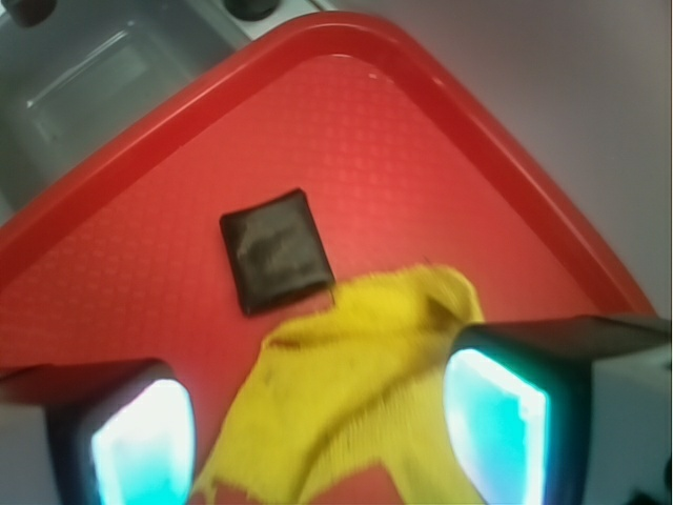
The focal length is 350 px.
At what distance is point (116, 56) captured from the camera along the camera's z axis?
8.66 inches

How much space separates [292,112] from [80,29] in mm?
179

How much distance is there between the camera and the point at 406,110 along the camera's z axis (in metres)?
0.19

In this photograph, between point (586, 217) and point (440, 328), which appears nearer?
point (440, 328)

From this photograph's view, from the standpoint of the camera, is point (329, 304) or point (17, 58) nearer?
point (329, 304)

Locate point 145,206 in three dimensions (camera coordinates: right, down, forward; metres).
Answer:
(-0.088, -0.026, 0.173)

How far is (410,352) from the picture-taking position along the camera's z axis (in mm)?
145

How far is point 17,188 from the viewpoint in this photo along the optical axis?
0.20 metres

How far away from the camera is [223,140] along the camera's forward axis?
0.601 feet

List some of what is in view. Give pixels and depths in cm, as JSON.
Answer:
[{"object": "yellow cloth", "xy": [358, 388], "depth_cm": 14.4}]

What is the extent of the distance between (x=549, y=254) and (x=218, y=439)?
0.627 ft

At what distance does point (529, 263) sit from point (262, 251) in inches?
5.53

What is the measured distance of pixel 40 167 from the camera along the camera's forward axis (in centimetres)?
20.6

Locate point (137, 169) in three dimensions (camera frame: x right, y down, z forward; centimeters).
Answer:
(-9.2, -4.4, 17.2)

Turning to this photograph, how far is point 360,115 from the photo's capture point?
192 millimetres

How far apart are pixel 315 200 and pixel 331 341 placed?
7.3 centimetres

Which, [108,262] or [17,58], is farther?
[17,58]

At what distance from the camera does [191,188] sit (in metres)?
0.18
